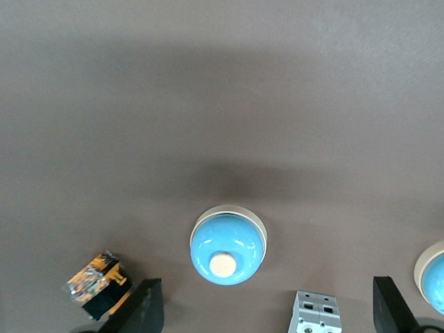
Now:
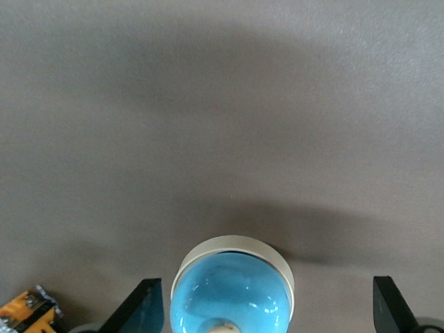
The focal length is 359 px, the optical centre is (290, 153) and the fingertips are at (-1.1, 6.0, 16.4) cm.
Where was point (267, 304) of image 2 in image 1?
[248, 244]
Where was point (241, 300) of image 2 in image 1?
[232, 241]
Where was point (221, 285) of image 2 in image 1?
[219, 233]
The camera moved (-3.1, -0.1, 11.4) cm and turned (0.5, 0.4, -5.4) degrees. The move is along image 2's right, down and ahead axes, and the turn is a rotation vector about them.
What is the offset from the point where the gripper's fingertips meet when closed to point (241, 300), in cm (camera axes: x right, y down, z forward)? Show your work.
In image 1: (232, 241)
Lens distortion: small
With the camera's turn undone = (232, 241) rotated by (-0.5, -0.4, 5.4) degrees = (221, 238)
Disparity in y = 238 - 300 = -62 px
Pixels from centre = 238 - 153 = 85 px
Depth = (focal length × move down - pixels from centre × move ahead) / disparity = (359 × (-0.1) - 85 × 11.4) / (-62) = (-35.9 - 969) / (-62) = -1004.9 / (-62) = 16.2 cm
Right of the camera = (x - centre x) × depth / focal length = (241 - 290) × 16.2 / 359 = -2.2 cm
Down from the camera = (y - centre y) × depth / focal length = (300 - 153) × 16.2 / 359 = 6.6 cm
From the fingertips = (right, down, depth) - fingertips = (-2.2, 6.6, 16.2) - (-1.1, 6.0, 16.4) = (-1.1, 0.6, -0.2) cm
Between the fingers? yes
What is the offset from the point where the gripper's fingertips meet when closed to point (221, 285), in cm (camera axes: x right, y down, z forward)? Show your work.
In image 1: (219, 233)
Lens distortion: small
With the camera's turn undone = (219, 233) rotated by (-0.5, -0.4, 5.4) degrees = (209, 229)
Disparity in y = 229 - 285 = -56 px
Pixels from centre = 229 - 153 = 76 px
Depth = (focal length × move down - pixels from centre × move ahead) / disparity = (359 × (-0.1) - 76 × 11.4) / (-56) = (-35.9 - 866.4) / (-56) = -902.3 / (-56) = 16.1 cm
Right of the camera = (x - centre x) × depth / focal length = (221 - 290) × 16.1 / 359 = -3.1 cm
Down from the camera = (y - centre y) × depth / focal length = (285 - 153) × 16.1 / 359 = 5.9 cm
From the fingertips = (right, down, depth) - fingertips = (-3.1, 5.9, 16.1) - (-1.1, 6.0, 16.4) = (-2.0, -0.1, -0.3) cm
Between the fingers? maybe
